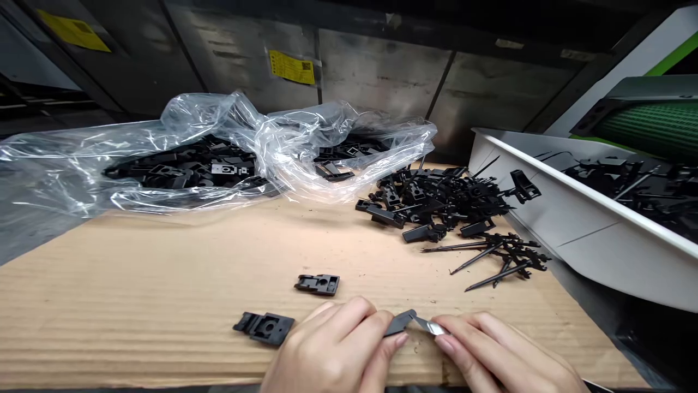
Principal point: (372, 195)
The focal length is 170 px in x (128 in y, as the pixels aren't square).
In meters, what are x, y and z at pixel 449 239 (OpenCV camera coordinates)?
(0.107, 0.081, 0.242)

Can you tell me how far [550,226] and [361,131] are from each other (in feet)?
1.37

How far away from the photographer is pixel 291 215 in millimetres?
242

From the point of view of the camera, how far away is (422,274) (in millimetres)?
193

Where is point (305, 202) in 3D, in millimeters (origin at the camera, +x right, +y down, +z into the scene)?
(-103, 13, 266)

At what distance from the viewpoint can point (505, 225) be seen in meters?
0.29

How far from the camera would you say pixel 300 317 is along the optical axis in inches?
5.83

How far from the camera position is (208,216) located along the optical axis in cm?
22.3

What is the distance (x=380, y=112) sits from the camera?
346 millimetres

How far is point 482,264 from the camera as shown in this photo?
0.703 feet

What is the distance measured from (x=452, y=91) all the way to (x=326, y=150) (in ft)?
1.10

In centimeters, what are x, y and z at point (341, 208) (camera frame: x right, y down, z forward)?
(-4.9, 2.4, 26.5)

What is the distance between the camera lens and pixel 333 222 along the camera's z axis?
0.24m

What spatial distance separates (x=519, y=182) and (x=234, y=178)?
0.40 metres

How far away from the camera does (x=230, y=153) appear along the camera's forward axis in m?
0.28

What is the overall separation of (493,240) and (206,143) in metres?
0.52

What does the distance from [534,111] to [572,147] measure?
0.558ft
